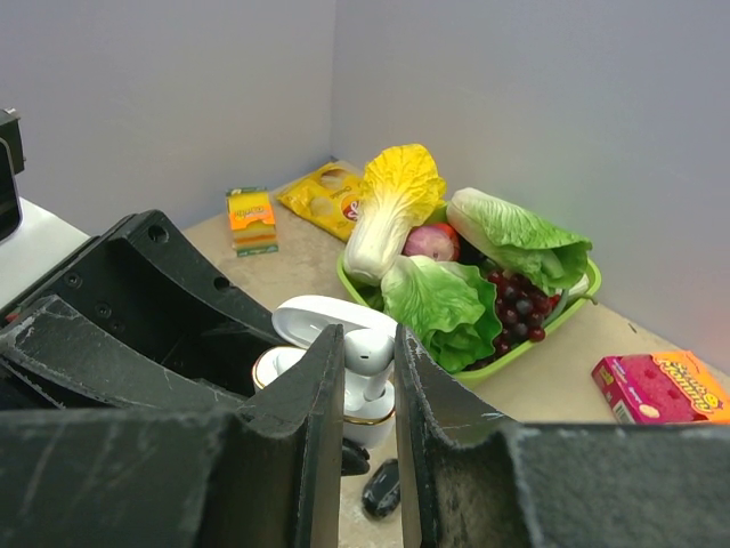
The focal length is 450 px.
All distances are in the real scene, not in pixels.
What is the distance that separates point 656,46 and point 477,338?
40.9cm

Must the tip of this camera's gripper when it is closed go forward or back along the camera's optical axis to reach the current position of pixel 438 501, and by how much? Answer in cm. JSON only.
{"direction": "back", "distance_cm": 9.3}

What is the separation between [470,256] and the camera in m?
0.716

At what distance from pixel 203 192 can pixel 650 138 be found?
0.711 m

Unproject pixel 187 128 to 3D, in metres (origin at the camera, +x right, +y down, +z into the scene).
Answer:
(-0.304, -0.248, 0.727)

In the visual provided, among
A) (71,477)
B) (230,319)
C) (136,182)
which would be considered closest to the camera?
(71,477)

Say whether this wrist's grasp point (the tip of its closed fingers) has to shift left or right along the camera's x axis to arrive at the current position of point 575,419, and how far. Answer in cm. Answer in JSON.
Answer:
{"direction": "right", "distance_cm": 1.6}

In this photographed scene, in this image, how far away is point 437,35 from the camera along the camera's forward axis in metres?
0.710

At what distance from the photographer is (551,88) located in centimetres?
63.0

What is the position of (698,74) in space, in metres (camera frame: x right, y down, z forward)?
(0.375, -0.238, 0.512)

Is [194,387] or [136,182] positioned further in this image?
[136,182]

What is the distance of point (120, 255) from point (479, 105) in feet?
2.190

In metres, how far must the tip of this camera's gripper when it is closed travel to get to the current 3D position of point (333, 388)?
0.056

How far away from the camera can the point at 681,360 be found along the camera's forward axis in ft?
1.988

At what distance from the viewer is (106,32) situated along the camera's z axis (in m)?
0.573

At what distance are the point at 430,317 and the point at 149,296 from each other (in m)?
0.328

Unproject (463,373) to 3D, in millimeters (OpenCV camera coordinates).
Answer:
(102, 106, 513)

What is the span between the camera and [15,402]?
0.484 ft

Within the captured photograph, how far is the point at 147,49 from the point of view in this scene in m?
0.620

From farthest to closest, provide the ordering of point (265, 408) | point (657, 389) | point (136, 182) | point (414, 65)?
point (414, 65), point (136, 182), point (657, 389), point (265, 408)

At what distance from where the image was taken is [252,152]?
0.851 metres

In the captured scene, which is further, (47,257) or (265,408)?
(47,257)

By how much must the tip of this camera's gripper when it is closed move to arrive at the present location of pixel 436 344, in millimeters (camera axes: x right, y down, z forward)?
(69, 51, 342)

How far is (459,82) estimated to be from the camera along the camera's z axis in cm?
72.3

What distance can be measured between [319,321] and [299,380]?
66mm

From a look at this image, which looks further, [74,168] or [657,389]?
[74,168]

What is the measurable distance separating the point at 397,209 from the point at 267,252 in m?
0.257
